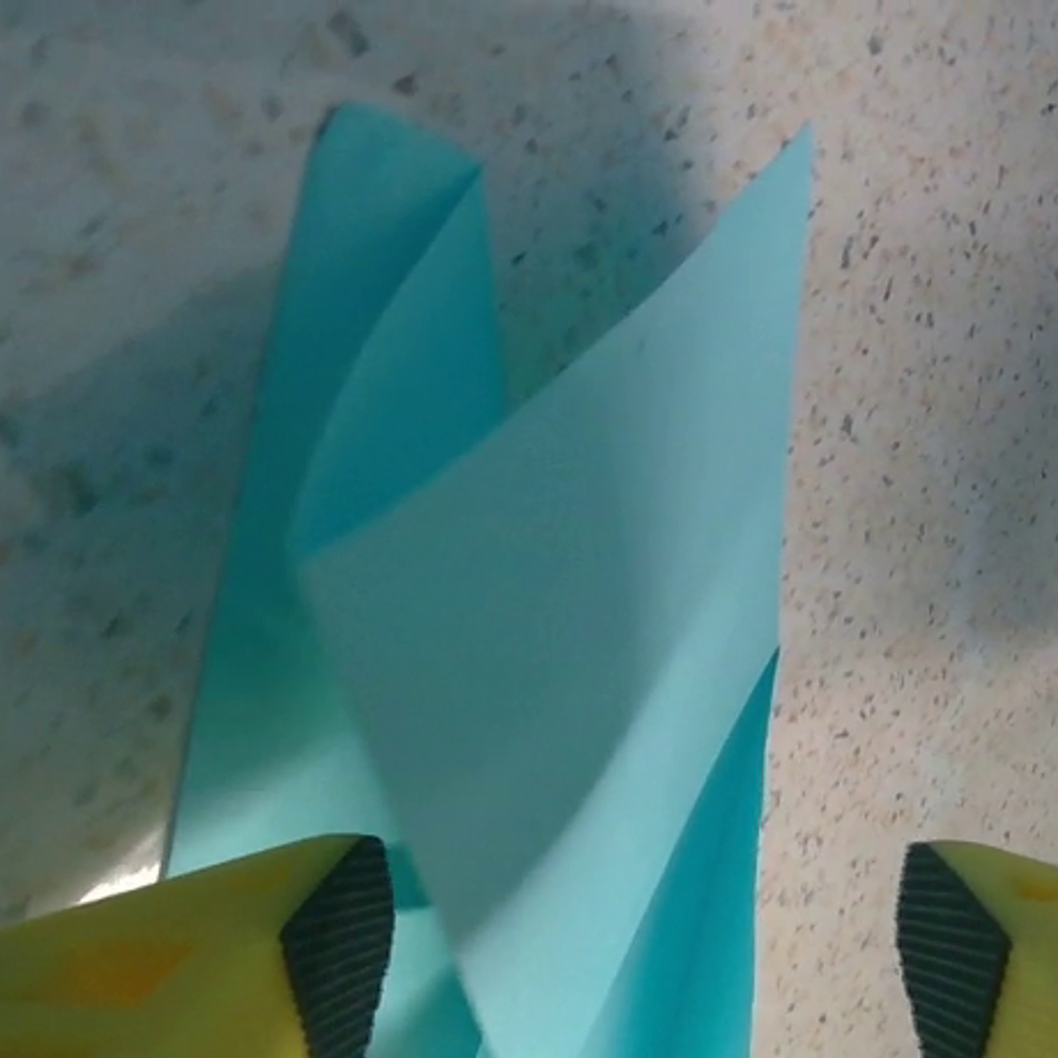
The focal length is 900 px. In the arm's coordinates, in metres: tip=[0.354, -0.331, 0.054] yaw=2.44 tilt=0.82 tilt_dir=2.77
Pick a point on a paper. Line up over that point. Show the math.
Paper: at (410, 608)
Going straight down, the gripper lands at: (428, 752)
Gap right in the picture ≈ -0.002 m
Gap up in the picture ≈ 0.021 m
Picture right, in the arm's axes = (cos(yaw), sin(yaw)) = (cos(2.44), sin(2.44)) = (-0.764, 0.645)
Picture up, in the arm's axes = (-sin(yaw), cos(yaw)) = (-0.645, -0.764)
Move = gap right * picture right + gap up * picture up = -0.002 * (-0.764, 0.645) + 0.021 * (-0.645, -0.764) = (-0.012, -0.017) m
Goal = tip + move = (0.354, -0.331) + (-0.012, -0.017) = (0.342, -0.348) m
Distance to move = sqrt((-0.012)^2 + (-0.017)^2) = 0.021 m
Lined up to begin with (within 0.02 m)? 0.021 >= 0.02, so no
